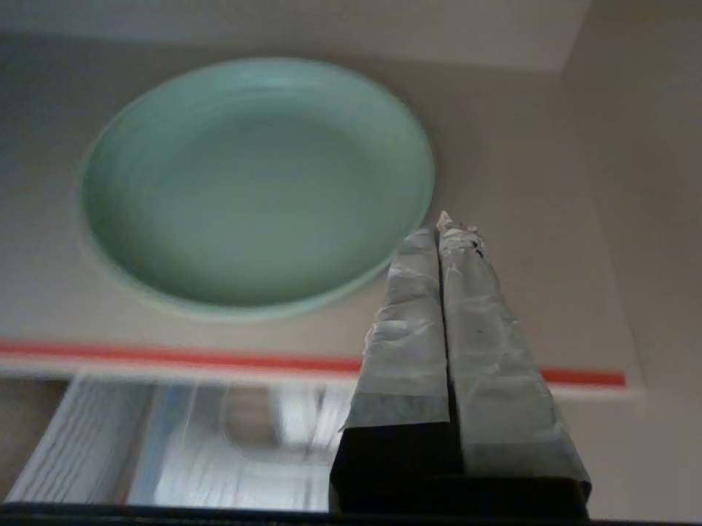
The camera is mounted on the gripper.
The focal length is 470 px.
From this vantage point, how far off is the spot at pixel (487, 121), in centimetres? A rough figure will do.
34 centimetres
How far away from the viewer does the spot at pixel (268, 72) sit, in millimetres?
348 millimetres
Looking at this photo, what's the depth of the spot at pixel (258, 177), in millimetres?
312 millimetres
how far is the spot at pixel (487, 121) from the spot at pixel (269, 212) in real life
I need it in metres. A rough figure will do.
0.17 metres
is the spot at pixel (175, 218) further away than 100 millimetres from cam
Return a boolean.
true
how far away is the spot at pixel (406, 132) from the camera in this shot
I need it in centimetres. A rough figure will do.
31 centimetres
